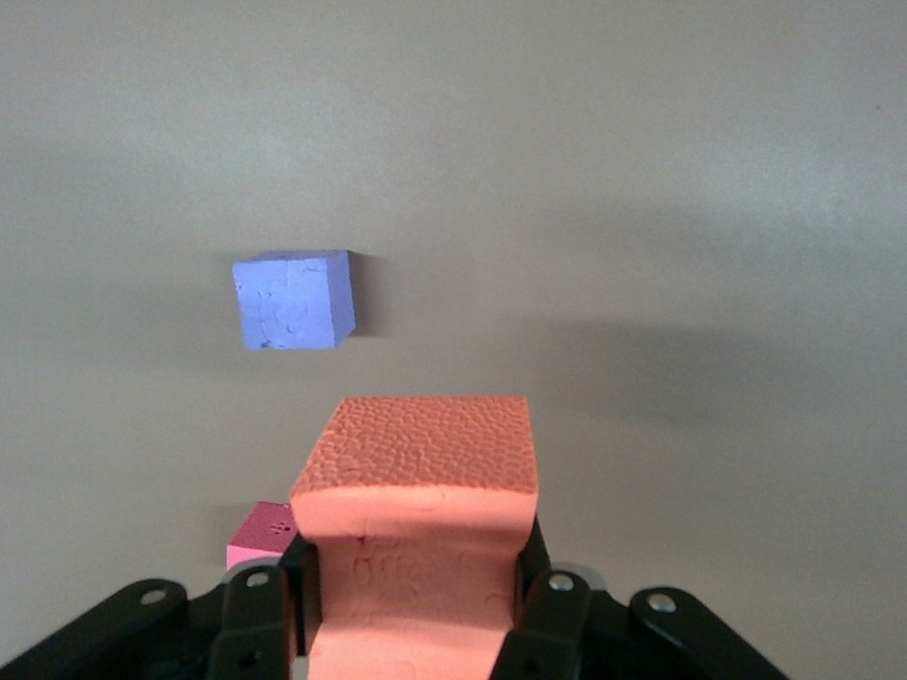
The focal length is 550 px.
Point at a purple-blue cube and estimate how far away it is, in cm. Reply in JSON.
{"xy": [296, 299], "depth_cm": 35.4}
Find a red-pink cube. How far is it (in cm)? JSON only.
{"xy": [258, 536], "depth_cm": 42.3}
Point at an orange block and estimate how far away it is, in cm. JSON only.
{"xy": [417, 454], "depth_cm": 14.7}
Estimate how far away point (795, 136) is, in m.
0.362
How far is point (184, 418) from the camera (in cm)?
44.7
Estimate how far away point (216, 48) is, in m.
0.369
